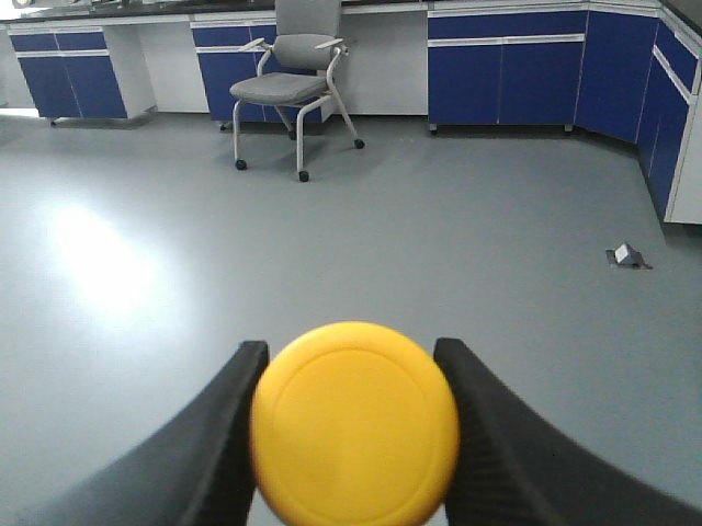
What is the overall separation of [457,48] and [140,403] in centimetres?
235.6

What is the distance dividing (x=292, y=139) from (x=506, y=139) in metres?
1.298

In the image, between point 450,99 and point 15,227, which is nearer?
point 15,227

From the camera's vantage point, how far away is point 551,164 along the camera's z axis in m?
2.719

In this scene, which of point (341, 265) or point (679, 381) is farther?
point (341, 265)

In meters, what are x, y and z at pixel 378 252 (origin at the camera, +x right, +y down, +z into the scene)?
(0.115, 0.031, 2.136)

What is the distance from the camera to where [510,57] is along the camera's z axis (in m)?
2.872

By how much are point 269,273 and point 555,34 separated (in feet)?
6.279

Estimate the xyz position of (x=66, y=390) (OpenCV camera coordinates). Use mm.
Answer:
(-839, 433, 1618)

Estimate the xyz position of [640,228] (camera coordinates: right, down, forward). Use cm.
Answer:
(112.6, -6.3, 211.8)

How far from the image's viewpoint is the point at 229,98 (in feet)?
11.433

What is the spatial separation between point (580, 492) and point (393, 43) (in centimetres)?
351.6

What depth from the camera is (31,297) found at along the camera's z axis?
208.4cm

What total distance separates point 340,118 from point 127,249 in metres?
1.846

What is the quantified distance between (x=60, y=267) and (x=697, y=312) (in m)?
2.337

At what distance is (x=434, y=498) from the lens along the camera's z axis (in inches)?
3.64

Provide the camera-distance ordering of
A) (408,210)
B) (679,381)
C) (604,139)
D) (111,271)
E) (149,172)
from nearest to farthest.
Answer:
(679,381) → (111,271) → (408,210) → (604,139) → (149,172)

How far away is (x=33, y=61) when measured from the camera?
3.780 meters

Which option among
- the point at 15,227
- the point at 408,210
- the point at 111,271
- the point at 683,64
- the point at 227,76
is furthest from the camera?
the point at 227,76

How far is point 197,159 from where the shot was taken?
3.256 m

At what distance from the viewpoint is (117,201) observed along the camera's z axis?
282.6 cm

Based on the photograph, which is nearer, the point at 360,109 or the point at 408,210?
the point at 408,210

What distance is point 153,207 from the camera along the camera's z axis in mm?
2703
